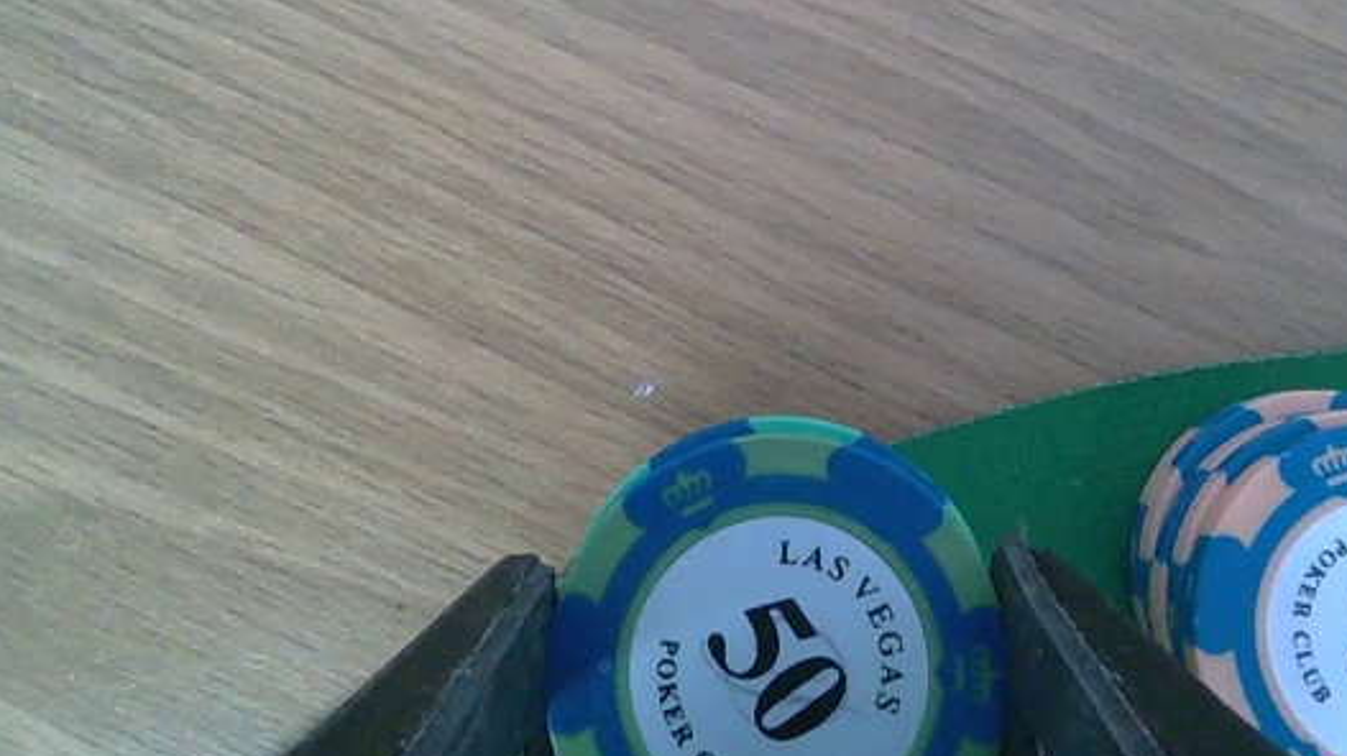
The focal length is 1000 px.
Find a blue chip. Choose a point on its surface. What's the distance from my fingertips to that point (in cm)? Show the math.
Where the fingertips would meet: pixel (778, 608), depth ≈ 9.6 cm
Blue chip: pixel (778, 644), depth ≈ 8.5 cm
Forward = object depth - fingertip depth = 8.5 - 9.6 = -1.1 cm
Right of the fingertips ≈ 0.0 cm
Down from the fingertips ≈ -0.1 cm
Distance = sqrt(forward^2 + right^2 + down^2) = sqrt((-1.1)^2 + 0.0^2 + (-0.1)^2) = 1.1 cm
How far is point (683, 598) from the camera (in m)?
0.085
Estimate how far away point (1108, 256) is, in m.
0.120
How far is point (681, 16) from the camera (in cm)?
12.5
